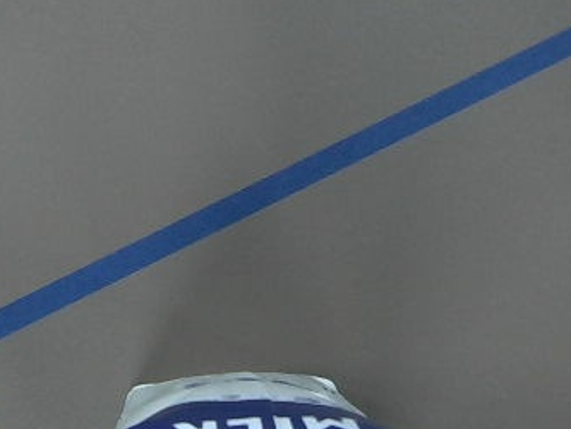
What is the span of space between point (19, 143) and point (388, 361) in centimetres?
15.8

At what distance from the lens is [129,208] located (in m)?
0.294

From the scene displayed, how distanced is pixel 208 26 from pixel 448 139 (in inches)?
3.98

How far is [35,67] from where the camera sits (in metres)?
0.295

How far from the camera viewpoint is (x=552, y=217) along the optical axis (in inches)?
12.10

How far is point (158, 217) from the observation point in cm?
29.5

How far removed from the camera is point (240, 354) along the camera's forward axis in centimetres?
29.4

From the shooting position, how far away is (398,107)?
0.305 m

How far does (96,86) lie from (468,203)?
147 mm

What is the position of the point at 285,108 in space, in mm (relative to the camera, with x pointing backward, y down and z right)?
(-302, -40, 0)

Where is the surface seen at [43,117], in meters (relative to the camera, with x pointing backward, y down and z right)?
(-0.294, -0.036, -0.091)

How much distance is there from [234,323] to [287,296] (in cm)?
2.2

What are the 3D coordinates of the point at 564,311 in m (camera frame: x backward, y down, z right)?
(-0.305, 0.035, 0.102)

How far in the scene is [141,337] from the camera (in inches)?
11.47

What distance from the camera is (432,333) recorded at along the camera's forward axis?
30.0 cm

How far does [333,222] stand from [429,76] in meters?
0.067

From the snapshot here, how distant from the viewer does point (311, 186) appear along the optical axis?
0.986 ft
